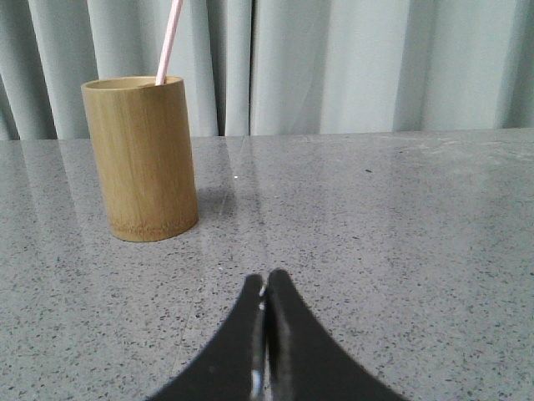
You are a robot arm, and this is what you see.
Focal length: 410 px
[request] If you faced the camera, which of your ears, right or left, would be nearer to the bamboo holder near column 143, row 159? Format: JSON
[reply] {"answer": "right"}
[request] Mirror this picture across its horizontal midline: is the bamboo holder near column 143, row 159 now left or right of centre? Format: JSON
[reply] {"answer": "left"}
